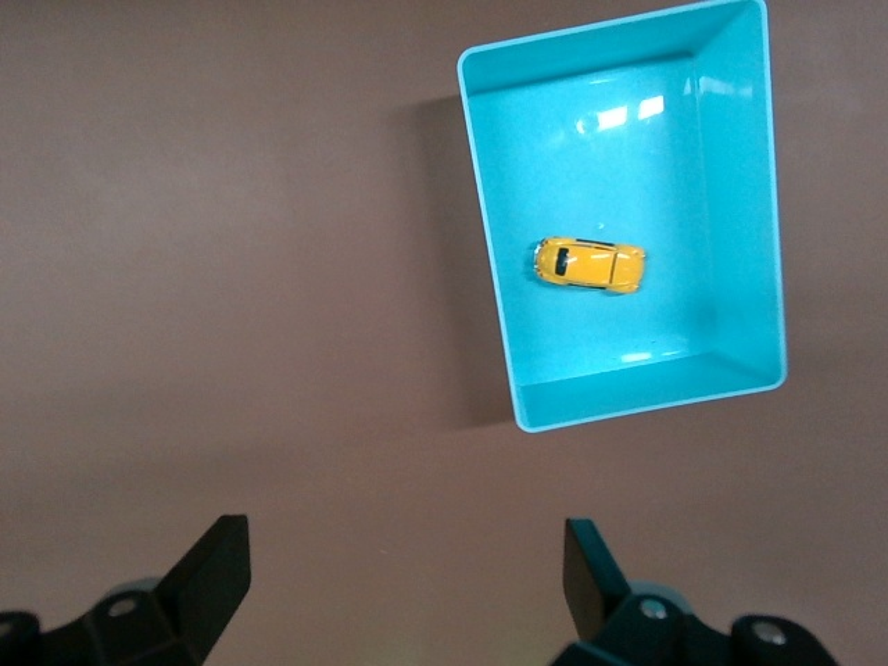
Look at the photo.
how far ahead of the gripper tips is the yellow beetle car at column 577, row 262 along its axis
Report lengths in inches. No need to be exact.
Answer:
14 in.
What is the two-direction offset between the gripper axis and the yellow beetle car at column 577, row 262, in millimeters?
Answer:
141 mm to the right; 88 mm up.
